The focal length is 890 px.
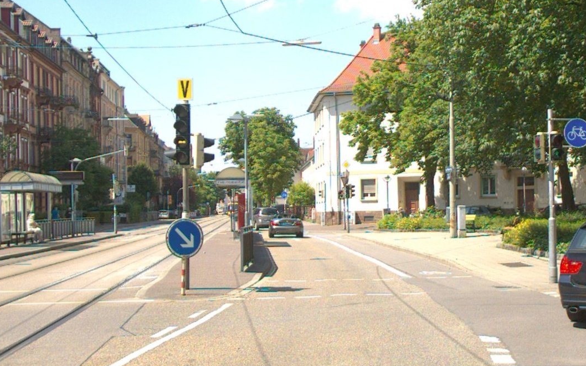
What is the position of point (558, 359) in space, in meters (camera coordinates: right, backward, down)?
(2.76, -9.11, 1.74)

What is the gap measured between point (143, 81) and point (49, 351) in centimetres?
782

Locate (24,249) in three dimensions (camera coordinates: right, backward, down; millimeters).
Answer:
(-10072, -34257, 2405)

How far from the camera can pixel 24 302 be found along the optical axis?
15679mm

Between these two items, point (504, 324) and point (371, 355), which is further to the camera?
point (504, 324)

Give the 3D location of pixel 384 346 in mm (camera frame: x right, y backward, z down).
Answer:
(1028, -9962, 1751)

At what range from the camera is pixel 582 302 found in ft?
35.3

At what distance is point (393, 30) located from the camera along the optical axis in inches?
2545

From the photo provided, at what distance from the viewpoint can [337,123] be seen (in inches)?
2840

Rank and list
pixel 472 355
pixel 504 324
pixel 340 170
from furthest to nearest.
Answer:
pixel 340 170 → pixel 504 324 → pixel 472 355

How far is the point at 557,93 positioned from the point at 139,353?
16427 mm

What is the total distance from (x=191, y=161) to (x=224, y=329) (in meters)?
5.48

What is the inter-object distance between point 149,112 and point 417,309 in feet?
19.9

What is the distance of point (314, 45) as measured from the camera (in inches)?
1522

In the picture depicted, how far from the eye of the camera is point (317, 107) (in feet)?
261

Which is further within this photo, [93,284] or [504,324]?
[93,284]

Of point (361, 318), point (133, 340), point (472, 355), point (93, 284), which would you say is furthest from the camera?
point (93, 284)

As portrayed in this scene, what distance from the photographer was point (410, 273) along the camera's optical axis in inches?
879

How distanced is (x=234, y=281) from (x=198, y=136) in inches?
139

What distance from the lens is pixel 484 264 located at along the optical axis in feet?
78.2

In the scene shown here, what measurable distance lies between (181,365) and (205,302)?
607cm

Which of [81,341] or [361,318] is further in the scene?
[361,318]

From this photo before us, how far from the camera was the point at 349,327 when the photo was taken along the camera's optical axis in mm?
11592
